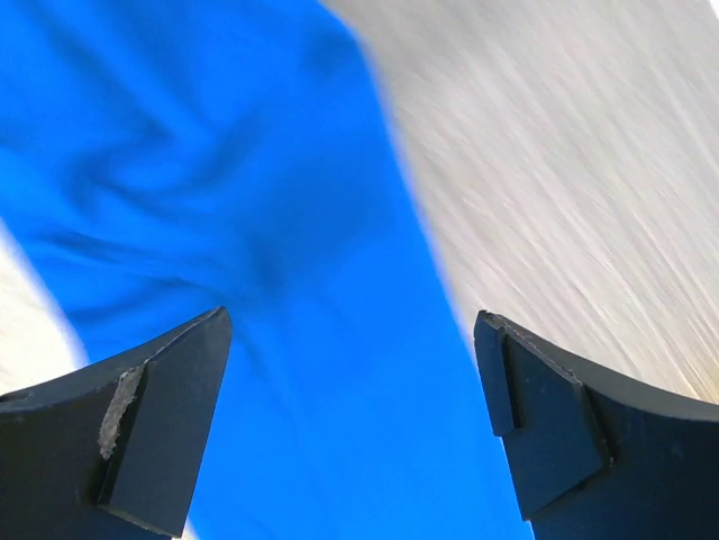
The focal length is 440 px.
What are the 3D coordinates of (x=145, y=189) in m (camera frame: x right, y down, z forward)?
(-0.115, -0.043, 0.233)

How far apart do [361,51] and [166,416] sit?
23.3 centimetres

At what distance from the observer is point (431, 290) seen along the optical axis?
28.9 centimetres

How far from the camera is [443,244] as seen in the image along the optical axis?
290 millimetres

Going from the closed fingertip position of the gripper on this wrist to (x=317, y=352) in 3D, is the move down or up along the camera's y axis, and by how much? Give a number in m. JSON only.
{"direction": "down", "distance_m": 0.033}

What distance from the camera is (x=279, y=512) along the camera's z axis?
272 millimetres

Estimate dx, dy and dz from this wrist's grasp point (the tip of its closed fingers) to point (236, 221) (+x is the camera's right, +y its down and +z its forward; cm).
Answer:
(-6.7, -4.5, 9.8)

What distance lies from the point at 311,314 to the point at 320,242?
1.73 inches

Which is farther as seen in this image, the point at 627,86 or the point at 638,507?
the point at 627,86

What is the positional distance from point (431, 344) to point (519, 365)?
0.579ft

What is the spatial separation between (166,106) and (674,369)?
0.414 meters

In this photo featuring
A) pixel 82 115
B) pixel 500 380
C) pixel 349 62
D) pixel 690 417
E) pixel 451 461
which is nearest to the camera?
pixel 690 417

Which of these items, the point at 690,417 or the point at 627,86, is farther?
the point at 627,86

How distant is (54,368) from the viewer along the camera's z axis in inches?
9.21

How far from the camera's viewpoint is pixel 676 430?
58 millimetres

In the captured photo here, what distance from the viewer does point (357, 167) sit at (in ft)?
0.864

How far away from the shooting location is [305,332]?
10.53 inches

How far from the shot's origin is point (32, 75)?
21.2 cm

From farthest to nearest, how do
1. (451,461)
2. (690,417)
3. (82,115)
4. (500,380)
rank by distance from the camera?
(451,461), (82,115), (500,380), (690,417)

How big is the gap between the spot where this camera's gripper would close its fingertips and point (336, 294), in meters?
0.122

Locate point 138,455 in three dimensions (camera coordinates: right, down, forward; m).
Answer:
(-0.046, 0.038, 0.090)

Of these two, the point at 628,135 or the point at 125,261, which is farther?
the point at 628,135

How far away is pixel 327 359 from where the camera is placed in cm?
27.3

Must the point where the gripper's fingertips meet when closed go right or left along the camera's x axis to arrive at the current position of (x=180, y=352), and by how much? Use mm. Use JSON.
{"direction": "left", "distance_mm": 43}

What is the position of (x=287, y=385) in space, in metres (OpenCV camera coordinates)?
(-0.045, 0.070, 0.267)

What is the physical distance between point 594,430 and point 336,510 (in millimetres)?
246

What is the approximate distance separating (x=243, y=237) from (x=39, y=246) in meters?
0.102
